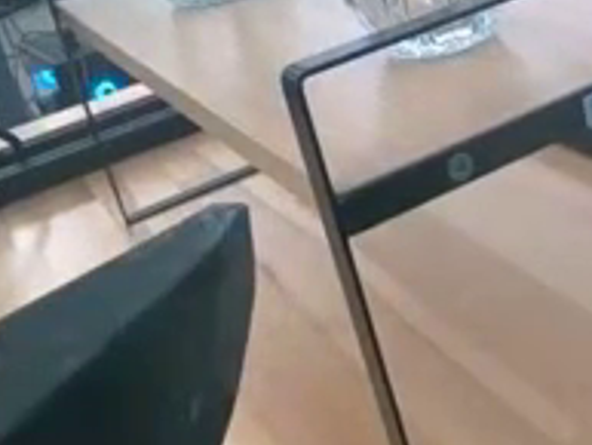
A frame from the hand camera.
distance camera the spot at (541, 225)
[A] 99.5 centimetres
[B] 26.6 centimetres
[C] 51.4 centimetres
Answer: C
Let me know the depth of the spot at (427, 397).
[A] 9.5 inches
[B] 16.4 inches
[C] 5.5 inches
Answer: B
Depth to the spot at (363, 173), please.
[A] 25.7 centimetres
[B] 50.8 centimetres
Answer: A
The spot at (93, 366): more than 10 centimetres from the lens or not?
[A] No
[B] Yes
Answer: A
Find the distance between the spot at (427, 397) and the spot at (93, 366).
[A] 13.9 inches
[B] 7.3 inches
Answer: A
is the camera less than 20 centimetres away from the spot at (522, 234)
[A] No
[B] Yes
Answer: A
